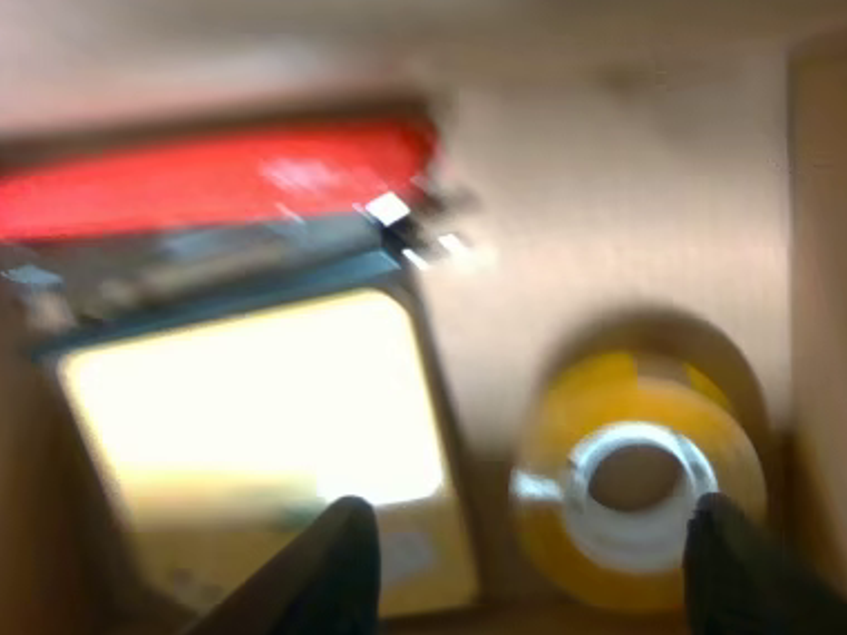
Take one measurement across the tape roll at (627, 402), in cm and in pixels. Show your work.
Actual span ≈ 5.9 cm
Edges: (544, 574), (713, 387)
Span in pixels = sqrt((713 - 544)^2 + (574 - 387)^2) = 252 px
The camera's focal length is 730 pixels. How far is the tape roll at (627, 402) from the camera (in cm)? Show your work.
Distance = focal length * actual span / span in pixels = 730 * 5.9 / 252 = 17.1 cm
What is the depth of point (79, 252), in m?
0.158
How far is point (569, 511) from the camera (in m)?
0.165
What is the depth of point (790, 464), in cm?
17.2
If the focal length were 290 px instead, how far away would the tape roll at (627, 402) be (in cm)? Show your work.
Distance = focal length * actual span / span in pixels = 290 * 5.9 / 252 = 6.8 cm
